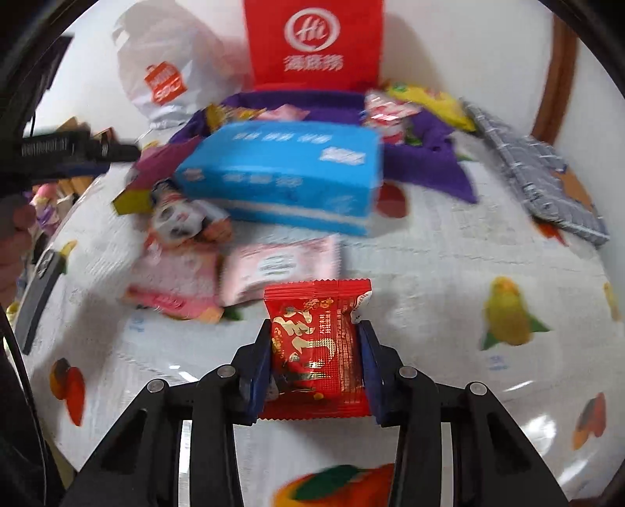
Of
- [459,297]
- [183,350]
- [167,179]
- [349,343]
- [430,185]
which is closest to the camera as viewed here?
[349,343]

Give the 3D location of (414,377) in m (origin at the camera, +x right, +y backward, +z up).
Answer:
(0.033, -0.070, -0.038)

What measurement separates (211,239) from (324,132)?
11.7 cm

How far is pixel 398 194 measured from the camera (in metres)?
0.214

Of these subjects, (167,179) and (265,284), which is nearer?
(265,284)

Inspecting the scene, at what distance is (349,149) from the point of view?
15.3 centimetres

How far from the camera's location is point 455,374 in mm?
117

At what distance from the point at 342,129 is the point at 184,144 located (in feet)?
0.455

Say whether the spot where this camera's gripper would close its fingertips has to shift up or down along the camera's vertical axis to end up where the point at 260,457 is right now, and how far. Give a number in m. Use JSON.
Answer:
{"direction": "down", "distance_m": 0.066}

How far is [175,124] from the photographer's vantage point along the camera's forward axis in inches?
14.70

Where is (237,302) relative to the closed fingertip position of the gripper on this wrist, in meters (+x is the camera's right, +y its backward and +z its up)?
(-0.050, -0.012, 0.013)

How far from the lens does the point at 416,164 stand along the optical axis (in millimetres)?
207

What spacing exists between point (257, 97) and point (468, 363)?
1.535 feet

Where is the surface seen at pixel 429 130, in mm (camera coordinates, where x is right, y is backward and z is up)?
(141, -243, 170)

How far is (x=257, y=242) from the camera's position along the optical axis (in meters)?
0.179

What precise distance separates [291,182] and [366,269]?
0.078 metres

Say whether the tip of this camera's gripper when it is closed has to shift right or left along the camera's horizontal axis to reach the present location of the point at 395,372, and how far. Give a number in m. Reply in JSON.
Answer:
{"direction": "right", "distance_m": 0.026}

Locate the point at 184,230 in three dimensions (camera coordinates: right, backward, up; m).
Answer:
(-0.083, -0.132, 0.022)

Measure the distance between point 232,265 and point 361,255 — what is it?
91mm

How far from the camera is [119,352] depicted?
0.120 m

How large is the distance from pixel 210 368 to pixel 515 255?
0.265 metres

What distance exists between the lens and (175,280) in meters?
0.123

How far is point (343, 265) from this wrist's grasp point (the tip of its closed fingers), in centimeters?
5.5

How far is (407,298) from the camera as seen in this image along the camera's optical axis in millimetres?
151

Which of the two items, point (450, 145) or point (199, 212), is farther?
point (450, 145)

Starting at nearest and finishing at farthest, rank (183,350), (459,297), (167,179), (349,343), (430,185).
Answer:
1. (349,343)
2. (183,350)
3. (459,297)
4. (167,179)
5. (430,185)

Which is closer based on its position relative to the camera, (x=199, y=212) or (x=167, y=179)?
(x=199, y=212)
